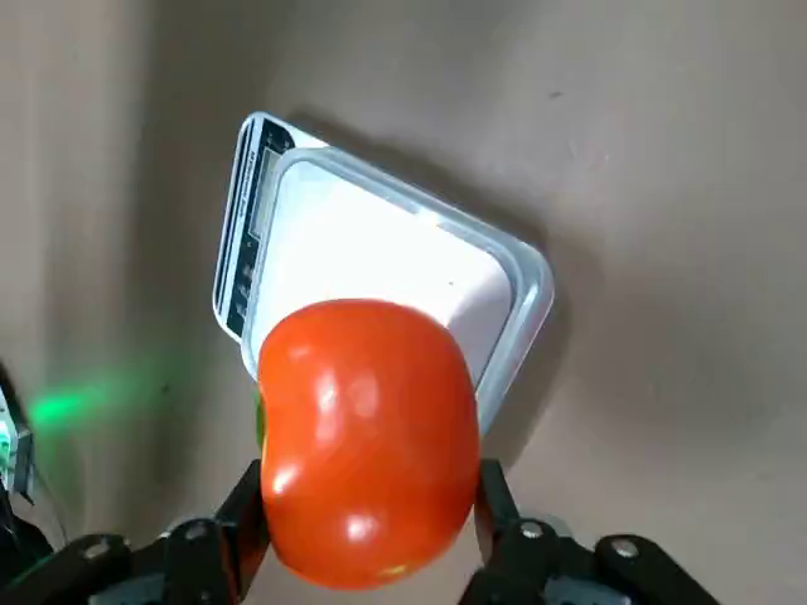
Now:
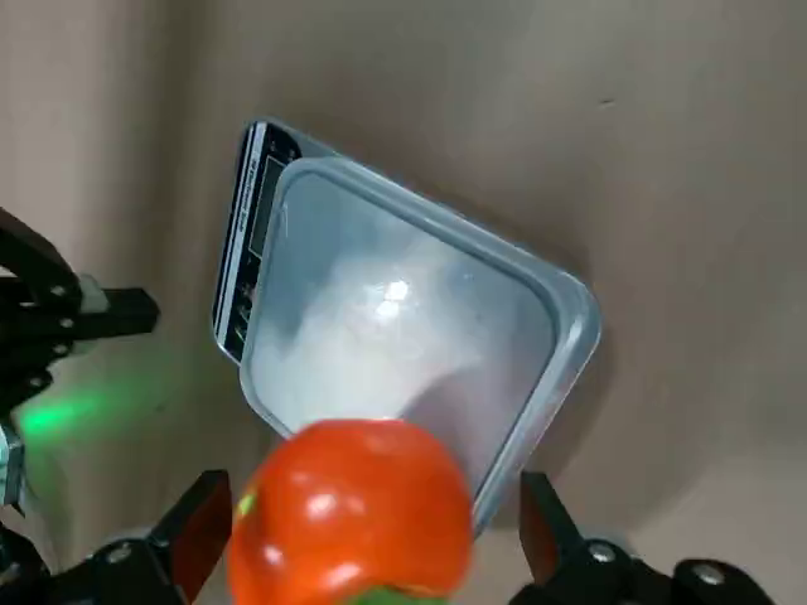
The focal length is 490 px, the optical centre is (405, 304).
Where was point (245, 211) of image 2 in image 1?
[245, 198]
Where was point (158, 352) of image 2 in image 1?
[164, 336]
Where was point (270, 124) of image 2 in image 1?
[266, 119]
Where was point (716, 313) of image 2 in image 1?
[653, 275]
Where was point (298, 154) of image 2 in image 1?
[292, 145]
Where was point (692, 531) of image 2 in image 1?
[640, 468]
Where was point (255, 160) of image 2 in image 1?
[253, 152]
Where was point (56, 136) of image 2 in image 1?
[64, 135]
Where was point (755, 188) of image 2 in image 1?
[680, 166]
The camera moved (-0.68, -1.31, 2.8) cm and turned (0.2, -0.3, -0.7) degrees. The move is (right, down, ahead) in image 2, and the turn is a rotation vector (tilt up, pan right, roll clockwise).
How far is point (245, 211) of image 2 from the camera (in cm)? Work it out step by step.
In image 1: (245, 198)
Lens distortion: small
Corrected for the turn = (245, 198) rotated by (-0.2, 0.3, 0.7) degrees = (249, 198)
Shift in y = 198 - 211 = -13 px
Pixels from centre = 198 - 304 = -106 px
Depth = (focal length × move down - pixels from centre × move ahead) / shift = (490 × (-1.31) - (-106) × 2.8) / (-13) = (-641.9 - (-296.8)) / (-13) = -345.1 / (-13) = 26.5 cm
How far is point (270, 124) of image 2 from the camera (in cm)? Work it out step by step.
In image 1: (266, 119)
Lens distortion: small
Corrected for the turn = (266, 119) rotated by (-0.2, 0.3, 0.7) degrees = (271, 120)
Shift in y = 120 - 124 = -4 px, too small to triangulate
Depth by eye ≈ 24.5 cm
